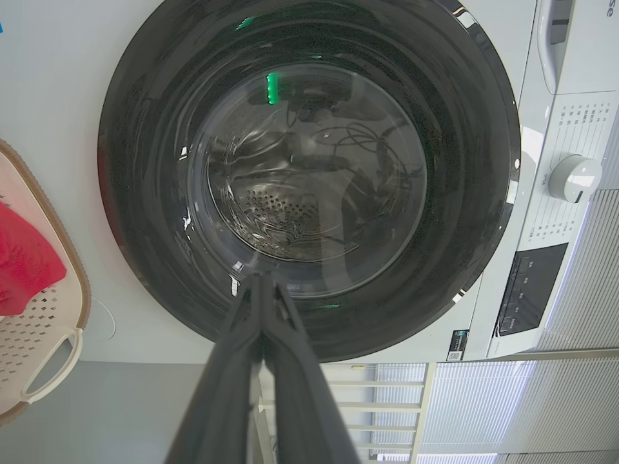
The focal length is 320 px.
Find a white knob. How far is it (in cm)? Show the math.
Position in the image: (576, 173)
Endpoints: (567, 201), (582, 156)
Apparent span = sqrt((582 - 567)^2 + (201 - 156)^2) = 47 px
Real span ≈ 4.9 cm
Distance = focal length * real span / apparent span = 320 * 4.9 / 47 = 33.4 cm
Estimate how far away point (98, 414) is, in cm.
62.3
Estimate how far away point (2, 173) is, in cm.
34.5
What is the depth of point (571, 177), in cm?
31.9
